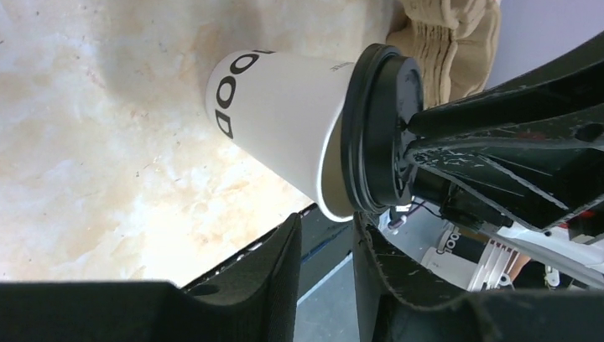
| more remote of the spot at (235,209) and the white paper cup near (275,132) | the spot at (235,209) |
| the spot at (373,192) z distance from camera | 173 mm |
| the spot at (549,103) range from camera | 158 mm |
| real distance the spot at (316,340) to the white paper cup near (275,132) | 414 mm |
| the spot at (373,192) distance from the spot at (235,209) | 153 mm |
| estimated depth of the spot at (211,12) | 218 mm |
